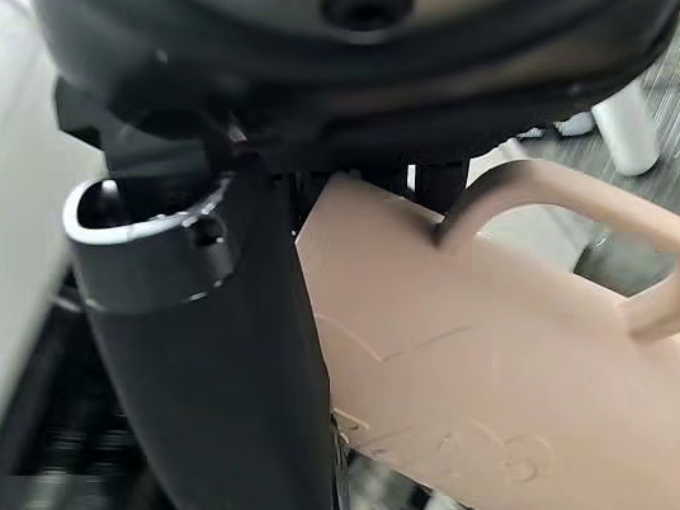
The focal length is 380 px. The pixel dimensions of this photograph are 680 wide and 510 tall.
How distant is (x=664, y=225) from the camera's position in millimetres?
78

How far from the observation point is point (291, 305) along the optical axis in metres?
0.063

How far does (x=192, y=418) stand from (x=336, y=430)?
0.037m

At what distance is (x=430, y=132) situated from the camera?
0.202 feet

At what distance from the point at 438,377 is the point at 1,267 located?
17.6cm

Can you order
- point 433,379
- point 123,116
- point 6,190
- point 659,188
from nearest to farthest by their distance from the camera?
point 123,116, point 433,379, point 6,190, point 659,188

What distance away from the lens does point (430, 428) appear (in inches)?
3.47

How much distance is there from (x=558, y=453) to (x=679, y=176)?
0.741 metres

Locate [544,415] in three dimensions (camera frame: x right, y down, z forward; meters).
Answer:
(0.046, 0.036, 0.086)

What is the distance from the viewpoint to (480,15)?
0.144 ft

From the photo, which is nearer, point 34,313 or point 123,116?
point 123,116

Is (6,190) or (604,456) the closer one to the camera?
(604,456)

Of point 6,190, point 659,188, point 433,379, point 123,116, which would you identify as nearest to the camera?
point 123,116

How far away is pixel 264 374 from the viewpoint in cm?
6.1

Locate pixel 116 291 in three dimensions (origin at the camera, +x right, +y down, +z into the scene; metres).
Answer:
(-0.030, 0.005, 0.050)

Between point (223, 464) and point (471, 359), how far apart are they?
5.5 cm

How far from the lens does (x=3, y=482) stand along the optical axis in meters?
0.192

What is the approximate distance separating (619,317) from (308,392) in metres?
0.073

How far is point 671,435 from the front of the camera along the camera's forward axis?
0.086 m

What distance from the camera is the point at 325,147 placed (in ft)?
0.218

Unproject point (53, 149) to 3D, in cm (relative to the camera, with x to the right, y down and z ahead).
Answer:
(-11.7, -4.3, 15.4)

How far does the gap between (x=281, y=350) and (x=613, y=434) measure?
7.9 centimetres

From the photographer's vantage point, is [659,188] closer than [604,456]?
No
